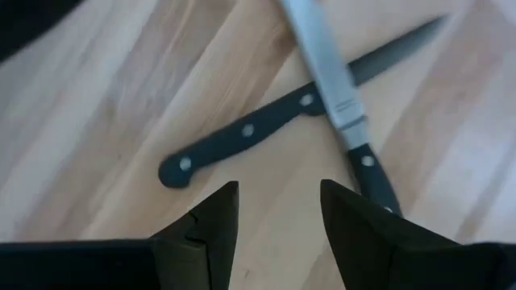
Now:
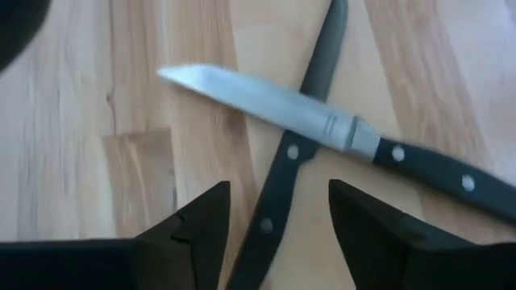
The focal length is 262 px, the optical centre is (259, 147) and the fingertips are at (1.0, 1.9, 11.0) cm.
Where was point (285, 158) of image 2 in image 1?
[296, 99]
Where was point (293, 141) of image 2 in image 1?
[312, 93]
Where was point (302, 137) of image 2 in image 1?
[319, 96]
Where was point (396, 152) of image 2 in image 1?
[366, 159]
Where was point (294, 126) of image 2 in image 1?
[322, 86]
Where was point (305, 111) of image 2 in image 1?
[339, 81]
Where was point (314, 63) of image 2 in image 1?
[374, 54]
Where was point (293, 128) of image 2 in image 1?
[319, 86]
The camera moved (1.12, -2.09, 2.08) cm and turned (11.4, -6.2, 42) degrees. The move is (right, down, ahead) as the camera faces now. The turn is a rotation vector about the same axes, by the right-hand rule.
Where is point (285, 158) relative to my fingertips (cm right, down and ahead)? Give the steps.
Match in image 1: (296, 99)
Lens distortion: small
With the camera's turn undone = (296, 99) rotated by (-11.4, 6.2, -42) degrees = (298, 125)
Disparity in y = 125 - 158 = -33 px
Pixels from centre = 125 - 147 = -22 px
Depth = (focal length × move down - pixels from centre × move ahead) / disparity = (262 × (-2.09) - (-22) × 2.08) / (-33) = (-547.58 - (-45.76)) / (-33) = -501.82 / (-33) = 15.2 cm
Right of the camera = (x - centre x) × depth / focal length = (285 - 259) × 15.2 / 262 = 1.5 cm
Down from the camera = (y - centre y) × depth / focal length = (158 - 147) × 15.2 / 262 = 0.6 cm
Offset = (right, down, depth) - fingertips = (1.5, 0.6, 15.2) - (1.0, 1.9, 11.0) = (0.5, -1.3, 4.2) cm
Would closing now pinch that exact spot? no
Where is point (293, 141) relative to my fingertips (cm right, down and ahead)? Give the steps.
Match in image 1: (312, 93)
Lens distortion: small
With the camera's turn undone = (312, 93) rotated by (-11.4, 6.2, -42) degrees = (306, 110)
Disparity in y = 110 - 141 = -31 px
Pixels from centre = 110 - 147 = -37 px
Depth = (focal length × move down - pixels from centre × move ahead) / disparity = (262 × (-2.09) - (-37) × 2.08) / (-31) = (-547.58 - (-76.96)) / (-31) = -470.62 / (-31) = 15.2 cm
Right of the camera = (x - centre x) × depth / focal length = (293 - 259) × 15.2 / 262 = 2.0 cm
Down from the camera = (y - centre y) × depth / focal length = (141 - 147) × 15.2 / 262 = -0.3 cm
Offset = (right, down, depth) - fingertips = (2.0, -0.3, 15.2) - (1.0, 1.9, 11.0) = (1.0, -2.2, 4.2) cm
Would closing now pinch that exact spot? no
